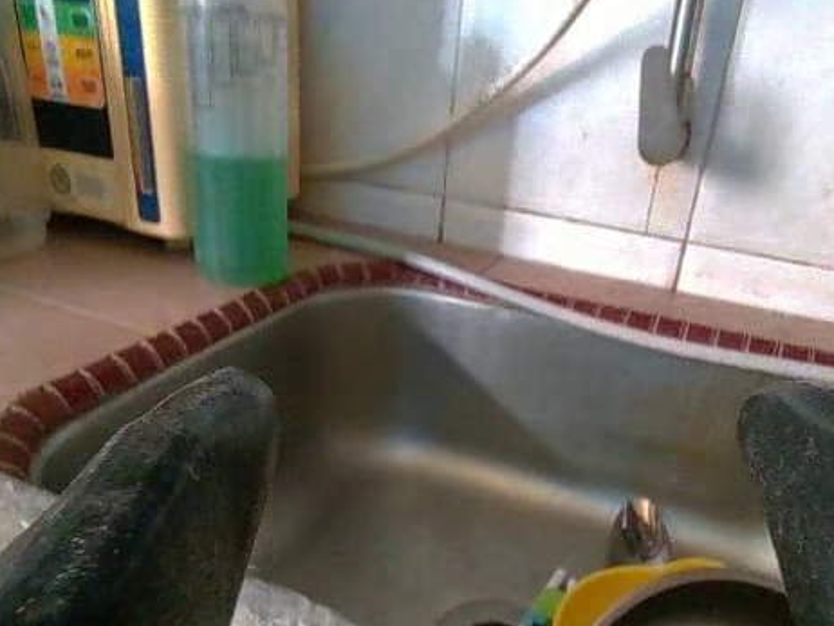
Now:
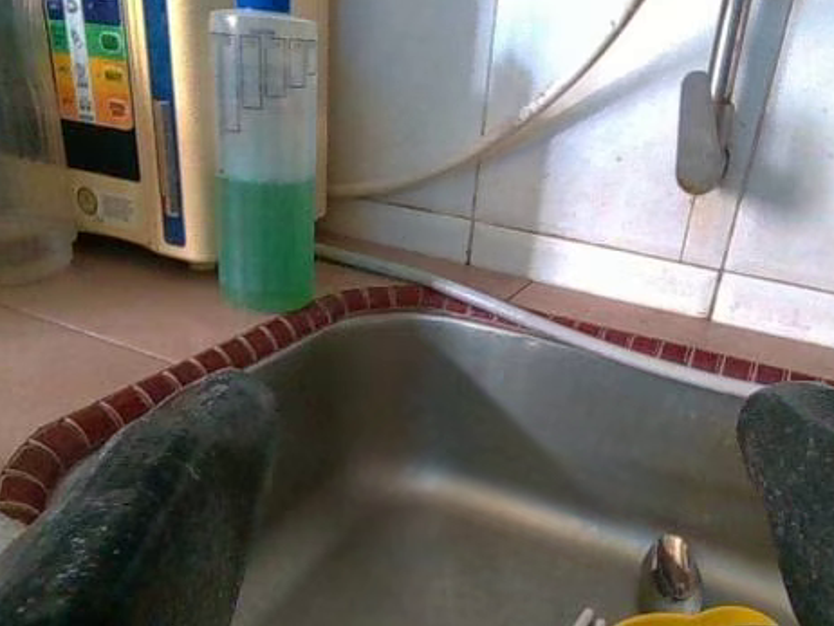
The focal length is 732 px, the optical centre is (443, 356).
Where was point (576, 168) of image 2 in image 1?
[544, 144]
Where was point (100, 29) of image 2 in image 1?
[69, 7]
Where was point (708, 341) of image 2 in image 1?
[673, 310]
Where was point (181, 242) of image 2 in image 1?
[156, 219]
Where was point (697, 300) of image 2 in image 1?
[663, 270]
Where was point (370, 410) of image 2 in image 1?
[346, 383]
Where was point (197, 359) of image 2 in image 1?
[175, 331]
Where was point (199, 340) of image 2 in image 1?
[176, 312]
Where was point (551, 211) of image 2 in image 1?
[520, 187]
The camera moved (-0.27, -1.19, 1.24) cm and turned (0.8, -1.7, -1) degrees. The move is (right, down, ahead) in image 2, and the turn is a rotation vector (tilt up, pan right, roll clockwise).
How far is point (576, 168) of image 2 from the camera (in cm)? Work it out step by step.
In image 1: (544, 144)
Lens distortion: small
With the camera's turn undone = (544, 144) rotated by (-0.8, 1.7, 1) degrees = (569, 156)
Parallax in y = 156 - 168 = -12 px
Pixels from centre = 156 - 356 = -200 px
Depth = (focal length * move down - pixels from centre * move ahead) / parallax = (732 * (-1.19) - (-200) * 1.24) / (-12) = (-871.08 - (-248)) / (-12) = -623.08 / (-12) = 51.9 cm
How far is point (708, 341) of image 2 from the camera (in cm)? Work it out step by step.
In image 1: (673, 310)
Lens distortion: small
With the camera's turn undone = (673, 310) rotated by (-0.8, 1.7, 1) degrees = (698, 324)
Parallax in y = 324 - 341 = -17 px
Pixels from centre = 324 - 356 = -32 px
Depth = (focal length * move down - pixels from centre * move ahead) / parallax = (732 * (-1.19) - (-32) * 1.24) / (-17) = (-871.08 - (-39.68)) / (-17) = -831.4 / (-17) = 48.9 cm
